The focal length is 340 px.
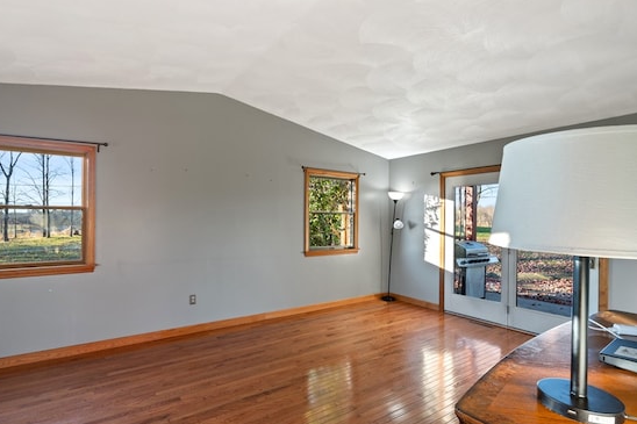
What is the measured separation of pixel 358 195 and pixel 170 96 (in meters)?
3.10

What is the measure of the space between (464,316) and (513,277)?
0.90 metres

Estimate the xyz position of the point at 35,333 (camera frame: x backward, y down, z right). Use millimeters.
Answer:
(-3039, 1161, -2693)

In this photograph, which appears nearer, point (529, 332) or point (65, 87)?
point (65, 87)

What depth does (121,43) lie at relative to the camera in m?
2.67

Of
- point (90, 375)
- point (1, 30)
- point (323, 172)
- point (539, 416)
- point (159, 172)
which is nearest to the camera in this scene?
point (539, 416)

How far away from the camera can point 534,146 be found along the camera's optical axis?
0.85m

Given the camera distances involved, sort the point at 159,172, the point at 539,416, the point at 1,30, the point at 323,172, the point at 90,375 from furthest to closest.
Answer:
1. the point at 323,172
2. the point at 159,172
3. the point at 90,375
4. the point at 1,30
5. the point at 539,416

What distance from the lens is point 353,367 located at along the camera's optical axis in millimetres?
3095

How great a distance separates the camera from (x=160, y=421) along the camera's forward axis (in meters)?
2.18

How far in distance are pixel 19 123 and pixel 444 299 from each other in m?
5.51

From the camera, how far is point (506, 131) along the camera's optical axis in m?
4.37

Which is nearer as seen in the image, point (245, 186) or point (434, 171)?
point (245, 186)

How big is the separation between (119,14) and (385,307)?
476cm

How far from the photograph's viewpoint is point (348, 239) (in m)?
5.55

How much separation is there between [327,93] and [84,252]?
3107mm

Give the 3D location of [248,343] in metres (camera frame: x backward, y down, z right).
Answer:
(-3.64, 1.45, -0.78)

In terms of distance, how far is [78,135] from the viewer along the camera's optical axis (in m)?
3.31

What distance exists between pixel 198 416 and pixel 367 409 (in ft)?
3.92

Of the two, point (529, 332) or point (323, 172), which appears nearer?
point (529, 332)

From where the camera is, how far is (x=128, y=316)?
11.5ft

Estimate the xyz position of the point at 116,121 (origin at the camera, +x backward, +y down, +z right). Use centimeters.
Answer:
(-352, -96, -214)

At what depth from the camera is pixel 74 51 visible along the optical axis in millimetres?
2669
